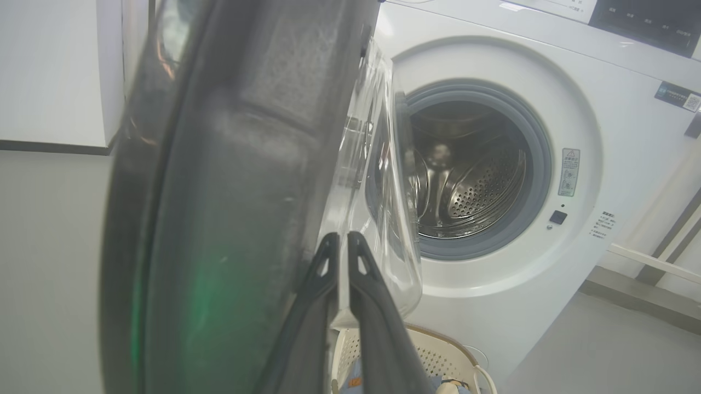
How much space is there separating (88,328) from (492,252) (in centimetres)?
84.8

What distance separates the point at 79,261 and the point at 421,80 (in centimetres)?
94.7

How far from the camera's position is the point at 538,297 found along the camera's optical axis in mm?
520

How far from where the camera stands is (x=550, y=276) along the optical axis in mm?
498

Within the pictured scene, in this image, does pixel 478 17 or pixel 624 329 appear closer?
pixel 478 17

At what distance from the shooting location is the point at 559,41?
381 mm

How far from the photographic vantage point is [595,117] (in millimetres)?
401

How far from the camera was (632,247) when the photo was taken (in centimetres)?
128.7

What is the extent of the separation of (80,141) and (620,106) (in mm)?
1893

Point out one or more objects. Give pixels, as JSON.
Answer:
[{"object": "door", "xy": [219, 191]}]

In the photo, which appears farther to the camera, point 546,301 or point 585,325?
point 585,325

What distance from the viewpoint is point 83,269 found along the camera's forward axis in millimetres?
663

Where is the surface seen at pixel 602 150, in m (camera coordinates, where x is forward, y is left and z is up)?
(0.413, -0.400, 0.097)

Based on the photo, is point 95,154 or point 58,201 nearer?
point 58,201

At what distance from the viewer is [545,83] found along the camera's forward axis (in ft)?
1.355

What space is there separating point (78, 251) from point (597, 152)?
121.0 centimetres

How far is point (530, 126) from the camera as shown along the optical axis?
1.443 feet

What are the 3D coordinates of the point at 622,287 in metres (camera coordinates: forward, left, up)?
(1.268, -1.337, -0.374)
